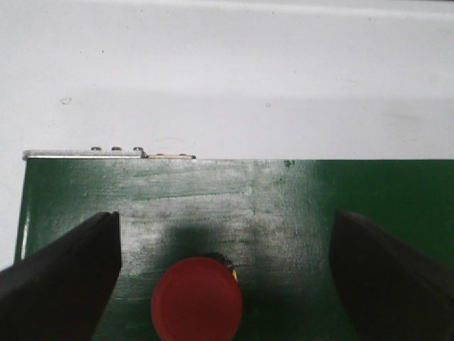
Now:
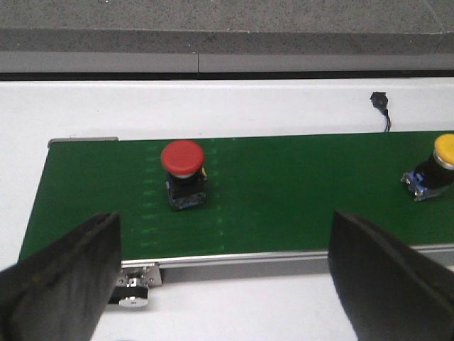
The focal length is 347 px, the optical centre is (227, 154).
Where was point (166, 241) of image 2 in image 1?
out of view
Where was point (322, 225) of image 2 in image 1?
out of view
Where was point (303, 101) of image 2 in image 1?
[437, 48]
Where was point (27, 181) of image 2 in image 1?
[3, 182]
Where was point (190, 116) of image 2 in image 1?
[252, 69]
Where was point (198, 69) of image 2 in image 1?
out of view
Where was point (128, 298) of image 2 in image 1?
out of view
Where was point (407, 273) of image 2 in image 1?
on the gripper
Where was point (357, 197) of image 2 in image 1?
out of view
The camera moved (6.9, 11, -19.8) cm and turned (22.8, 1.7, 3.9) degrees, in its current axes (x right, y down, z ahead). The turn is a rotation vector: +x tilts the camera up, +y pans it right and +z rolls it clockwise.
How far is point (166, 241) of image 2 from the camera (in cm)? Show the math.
In image 1: out of view, so can't triangulate
Depth by eye ≈ 33.7 cm
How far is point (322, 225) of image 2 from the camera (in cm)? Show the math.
In image 1: out of view, so can't triangulate
Depth by eye ≈ 35.4 cm
